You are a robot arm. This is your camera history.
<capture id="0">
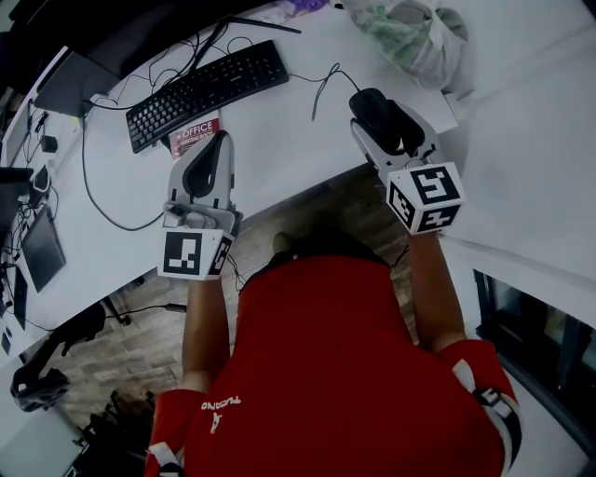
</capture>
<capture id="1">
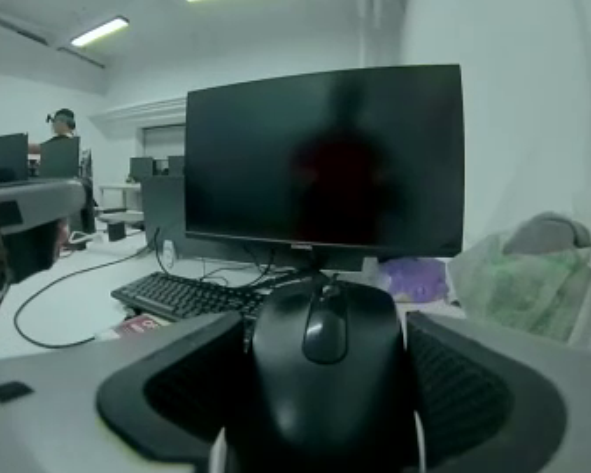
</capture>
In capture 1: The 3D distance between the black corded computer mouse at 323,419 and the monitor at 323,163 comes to 47.1 cm.
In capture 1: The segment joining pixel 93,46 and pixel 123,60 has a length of 71.1 cm.
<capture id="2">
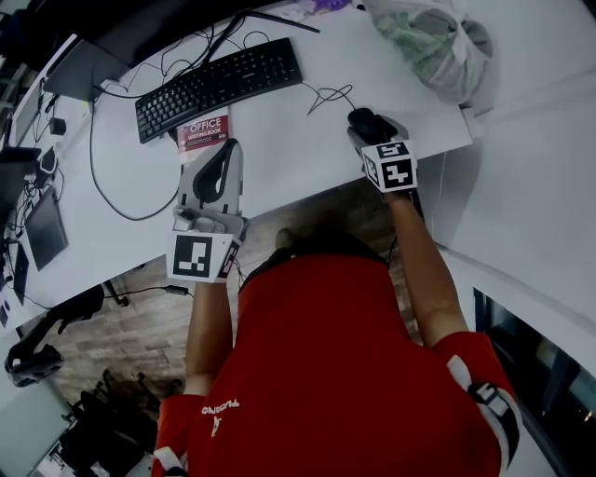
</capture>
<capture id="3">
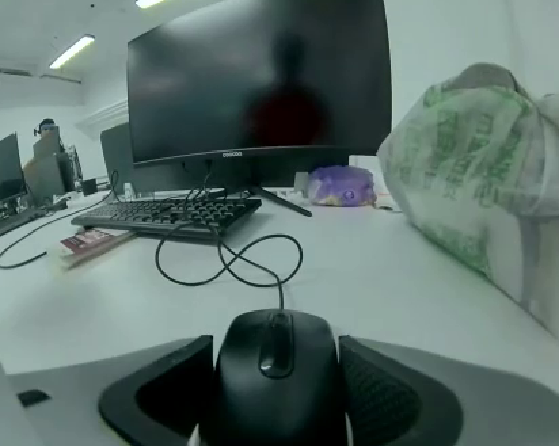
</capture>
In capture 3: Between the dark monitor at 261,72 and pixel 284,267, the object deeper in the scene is the dark monitor at 261,72.
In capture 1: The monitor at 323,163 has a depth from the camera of 49.9 cm.
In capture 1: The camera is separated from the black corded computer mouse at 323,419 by 7.4 cm.
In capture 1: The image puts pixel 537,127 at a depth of 41.9 cm.
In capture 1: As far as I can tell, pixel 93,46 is 358.0 cm from the camera.
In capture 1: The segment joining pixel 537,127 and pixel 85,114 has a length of 632.4 cm.
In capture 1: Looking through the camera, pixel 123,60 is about 388.4 cm away.
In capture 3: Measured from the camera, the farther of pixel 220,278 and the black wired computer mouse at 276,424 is pixel 220,278.
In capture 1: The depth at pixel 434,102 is 39.9 cm.
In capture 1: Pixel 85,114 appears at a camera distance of 410.4 cm.
